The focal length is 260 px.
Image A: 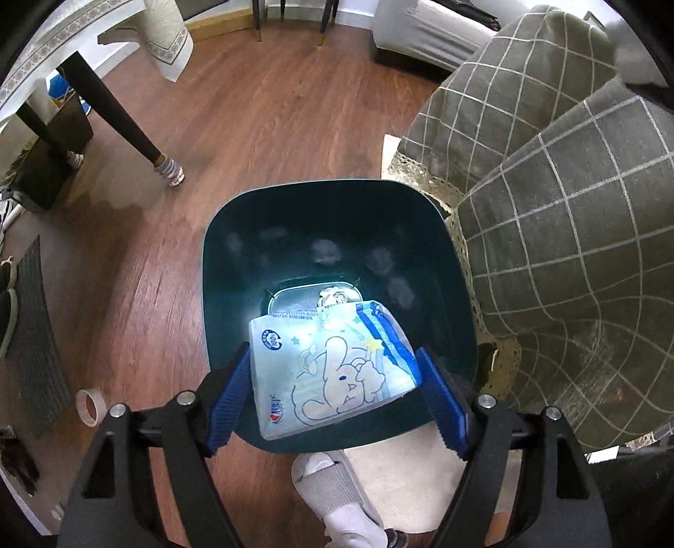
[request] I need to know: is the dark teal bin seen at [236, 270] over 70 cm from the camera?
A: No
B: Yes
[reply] A: No
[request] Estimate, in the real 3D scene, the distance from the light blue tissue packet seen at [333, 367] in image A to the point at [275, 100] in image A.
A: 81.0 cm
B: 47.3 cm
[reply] A: 81.0 cm
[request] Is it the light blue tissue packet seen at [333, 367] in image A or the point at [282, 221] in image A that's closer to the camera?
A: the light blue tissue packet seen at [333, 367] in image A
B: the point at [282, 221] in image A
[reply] A: the light blue tissue packet seen at [333, 367] in image A
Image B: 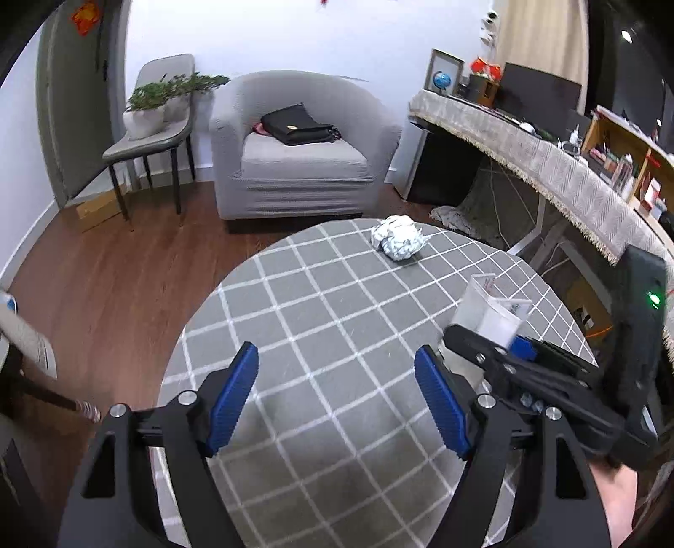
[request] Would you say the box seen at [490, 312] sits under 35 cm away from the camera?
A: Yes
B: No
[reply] A: Yes
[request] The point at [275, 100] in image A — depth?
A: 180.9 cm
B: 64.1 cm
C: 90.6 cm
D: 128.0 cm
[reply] B: 64.1 cm
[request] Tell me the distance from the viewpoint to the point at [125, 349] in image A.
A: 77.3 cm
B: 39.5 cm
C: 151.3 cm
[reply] B: 39.5 cm
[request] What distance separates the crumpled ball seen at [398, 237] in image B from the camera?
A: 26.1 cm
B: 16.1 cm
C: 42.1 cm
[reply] A: 26.1 cm
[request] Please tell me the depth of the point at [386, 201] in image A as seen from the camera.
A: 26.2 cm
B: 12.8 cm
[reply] A: 26.2 cm
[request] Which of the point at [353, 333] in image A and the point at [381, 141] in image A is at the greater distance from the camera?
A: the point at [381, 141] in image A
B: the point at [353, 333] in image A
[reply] A: the point at [381, 141] in image A
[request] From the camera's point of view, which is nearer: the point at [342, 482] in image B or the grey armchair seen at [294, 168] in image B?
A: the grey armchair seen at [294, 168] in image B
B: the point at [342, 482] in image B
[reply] B: the point at [342, 482] in image B
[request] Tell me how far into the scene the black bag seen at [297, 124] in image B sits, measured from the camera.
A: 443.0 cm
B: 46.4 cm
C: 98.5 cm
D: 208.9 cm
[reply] C: 98.5 cm
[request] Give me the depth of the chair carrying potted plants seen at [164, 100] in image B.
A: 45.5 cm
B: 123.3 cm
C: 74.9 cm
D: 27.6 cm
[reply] C: 74.9 cm
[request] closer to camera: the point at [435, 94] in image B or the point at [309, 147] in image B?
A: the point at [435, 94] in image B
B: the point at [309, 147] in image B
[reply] B: the point at [309, 147] in image B
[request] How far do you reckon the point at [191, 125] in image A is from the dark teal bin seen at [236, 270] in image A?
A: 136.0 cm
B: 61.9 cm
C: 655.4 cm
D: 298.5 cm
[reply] B: 61.9 cm
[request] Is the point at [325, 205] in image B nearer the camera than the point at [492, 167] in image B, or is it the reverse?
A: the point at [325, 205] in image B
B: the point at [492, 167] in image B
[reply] A: the point at [325, 205] in image B
